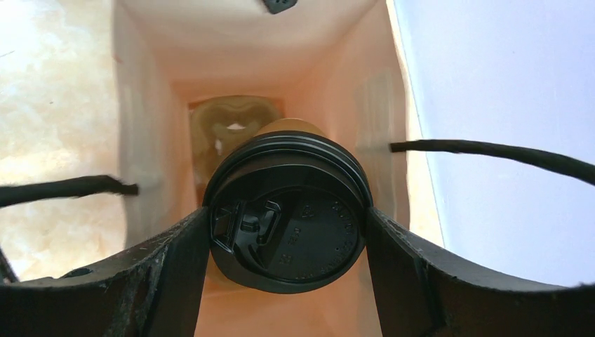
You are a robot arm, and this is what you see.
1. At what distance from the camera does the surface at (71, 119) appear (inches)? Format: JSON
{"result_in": 11.6}
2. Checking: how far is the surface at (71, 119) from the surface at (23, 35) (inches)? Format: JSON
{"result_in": 3.2}
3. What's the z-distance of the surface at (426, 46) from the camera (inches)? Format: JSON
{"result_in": 25.4}
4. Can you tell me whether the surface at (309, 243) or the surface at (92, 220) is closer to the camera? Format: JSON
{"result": "surface at (309, 243)"}
